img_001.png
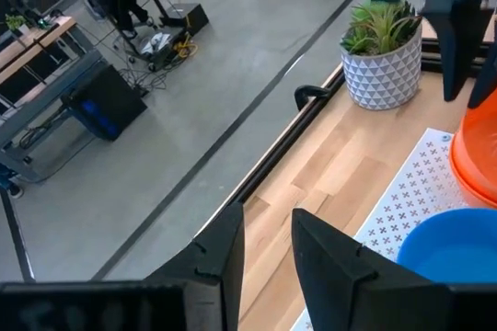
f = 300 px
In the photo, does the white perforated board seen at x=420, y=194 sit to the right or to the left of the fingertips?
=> right
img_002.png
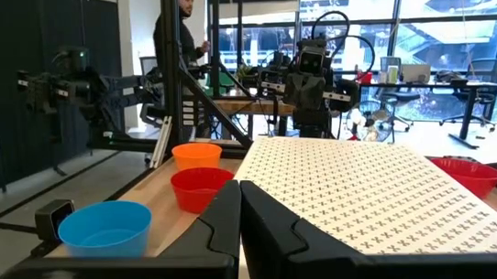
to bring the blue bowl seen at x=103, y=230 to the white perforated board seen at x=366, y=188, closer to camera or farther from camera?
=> closer
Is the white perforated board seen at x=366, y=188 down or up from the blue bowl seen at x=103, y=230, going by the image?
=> up
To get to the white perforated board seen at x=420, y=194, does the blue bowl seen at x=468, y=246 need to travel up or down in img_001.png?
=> up
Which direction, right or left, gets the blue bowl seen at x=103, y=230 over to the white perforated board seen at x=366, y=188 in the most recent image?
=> right
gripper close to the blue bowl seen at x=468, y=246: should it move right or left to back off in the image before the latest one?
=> left
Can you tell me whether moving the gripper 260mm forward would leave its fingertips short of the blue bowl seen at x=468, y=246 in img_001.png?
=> nope
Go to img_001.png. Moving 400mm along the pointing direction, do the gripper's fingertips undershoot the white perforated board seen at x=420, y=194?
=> nope
